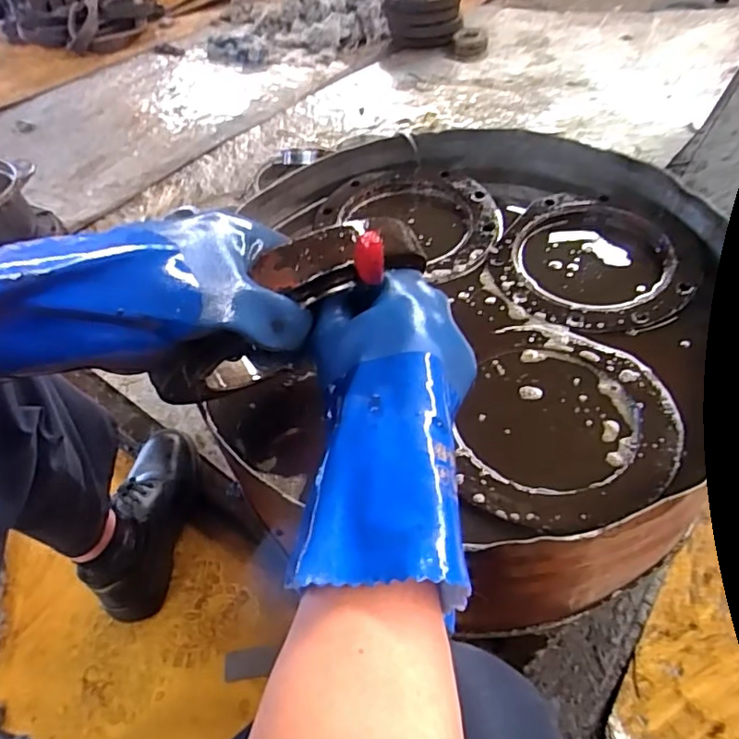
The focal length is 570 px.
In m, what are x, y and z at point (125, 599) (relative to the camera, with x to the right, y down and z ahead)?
(-0.317, 0.298, 0.744)

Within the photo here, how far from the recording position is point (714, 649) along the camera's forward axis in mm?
706

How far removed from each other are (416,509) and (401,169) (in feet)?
2.024

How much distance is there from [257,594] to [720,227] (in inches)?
28.22

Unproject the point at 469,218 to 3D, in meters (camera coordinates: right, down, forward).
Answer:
(0.124, -0.187, 0.709)

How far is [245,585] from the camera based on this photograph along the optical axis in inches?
31.03

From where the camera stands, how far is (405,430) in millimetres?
276

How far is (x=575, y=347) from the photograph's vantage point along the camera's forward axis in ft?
1.837

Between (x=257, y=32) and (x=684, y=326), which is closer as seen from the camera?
(x=684, y=326)

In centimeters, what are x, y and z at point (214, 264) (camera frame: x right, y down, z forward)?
(-8.4, -5.7, 31.3)

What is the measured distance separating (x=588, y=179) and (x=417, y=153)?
227 mm

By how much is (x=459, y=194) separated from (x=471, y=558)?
48.3cm

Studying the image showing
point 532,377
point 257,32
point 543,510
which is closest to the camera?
point 543,510

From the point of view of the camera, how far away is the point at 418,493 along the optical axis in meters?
0.258

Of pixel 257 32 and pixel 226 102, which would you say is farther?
pixel 257 32

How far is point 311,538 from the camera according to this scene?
0.252 metres

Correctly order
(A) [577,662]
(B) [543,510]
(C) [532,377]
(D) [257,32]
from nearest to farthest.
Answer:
(B) [543,510] → (C) [532,377] → (A) [577,662] → (D) [257,32]

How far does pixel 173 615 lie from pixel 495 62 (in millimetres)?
1720

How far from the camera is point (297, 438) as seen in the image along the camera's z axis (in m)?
0.525

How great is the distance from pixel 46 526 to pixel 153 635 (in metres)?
0.239

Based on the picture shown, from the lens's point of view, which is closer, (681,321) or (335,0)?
(681,321)

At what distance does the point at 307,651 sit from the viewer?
23.2 centimetres

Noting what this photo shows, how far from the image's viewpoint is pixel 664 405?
1.653ft
